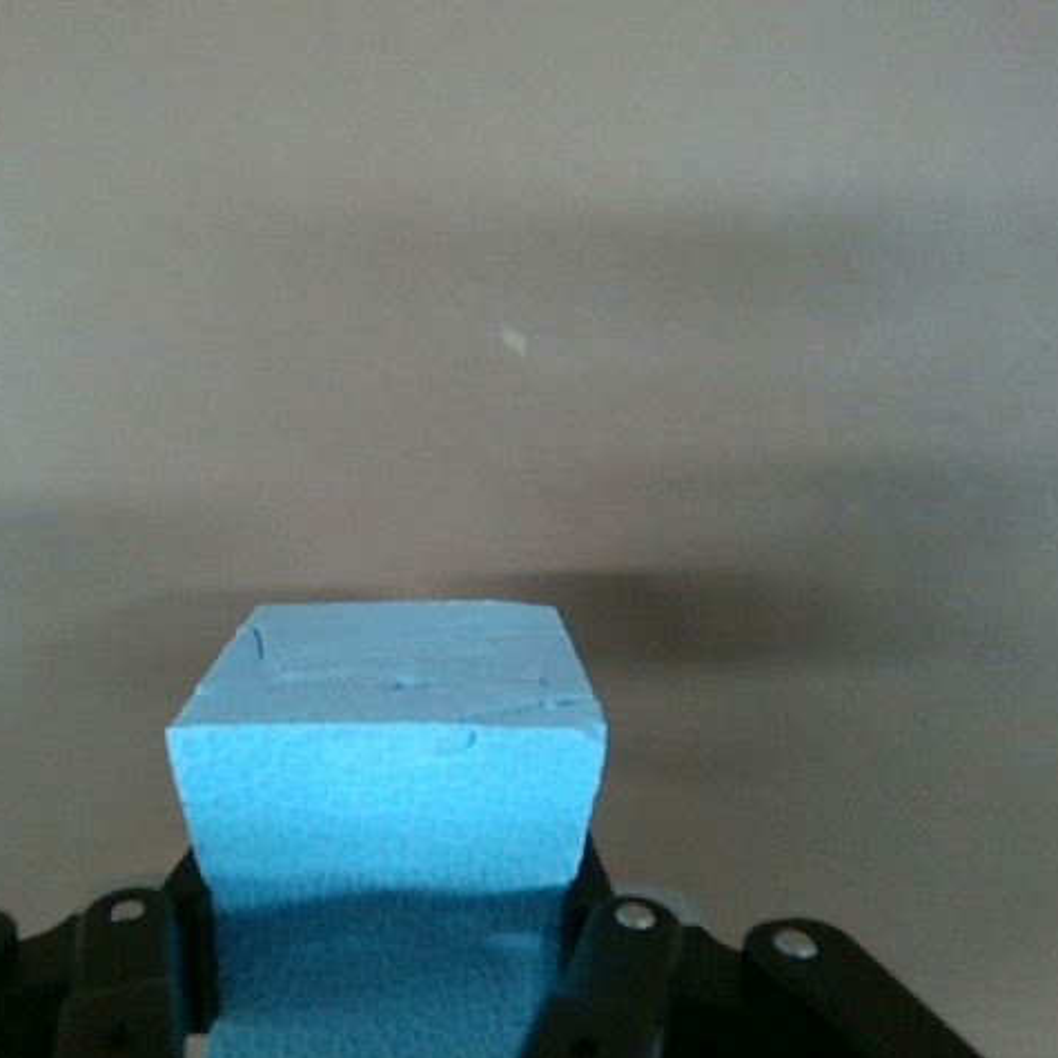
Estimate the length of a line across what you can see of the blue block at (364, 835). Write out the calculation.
Actual span ~ 5.3 cm
Endpoints: (190, 835), (584, 835)
Span in pixels = 584 - 190 = 394 px
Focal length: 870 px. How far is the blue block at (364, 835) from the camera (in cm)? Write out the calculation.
Distance = focal length * actual span / span in pixels = 870 * 5.3 / 394 = 11.7 cm
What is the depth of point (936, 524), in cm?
27.5
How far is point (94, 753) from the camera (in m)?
0.26
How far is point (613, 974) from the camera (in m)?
0.10
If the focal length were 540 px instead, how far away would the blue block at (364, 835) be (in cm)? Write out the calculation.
Distance = focal length * actual span / span in pixels = 540 * 5.3 / 394 = 7.3 cm
